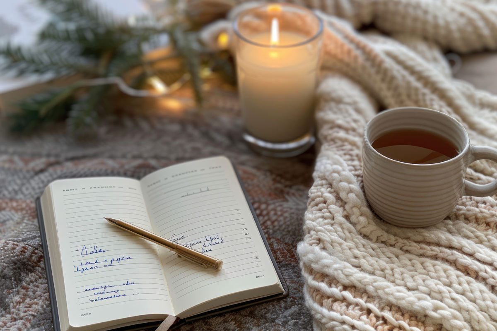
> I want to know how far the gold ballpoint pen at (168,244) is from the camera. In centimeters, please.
53.1 centimeters.
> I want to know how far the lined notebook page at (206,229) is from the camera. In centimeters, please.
55.0 centimeters.
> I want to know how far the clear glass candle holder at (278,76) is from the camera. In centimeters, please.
61.9 centimeters.
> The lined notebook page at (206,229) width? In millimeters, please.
90 millimeters.
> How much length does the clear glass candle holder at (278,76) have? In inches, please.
6.6 inches.
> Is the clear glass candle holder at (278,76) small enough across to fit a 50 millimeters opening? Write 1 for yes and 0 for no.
0
